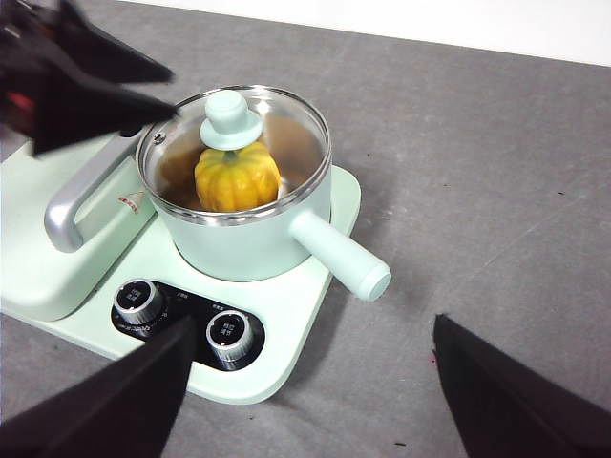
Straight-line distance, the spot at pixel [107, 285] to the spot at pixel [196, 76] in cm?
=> 42
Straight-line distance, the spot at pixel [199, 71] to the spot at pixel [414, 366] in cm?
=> 56
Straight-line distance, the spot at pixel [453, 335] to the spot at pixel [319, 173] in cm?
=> 23
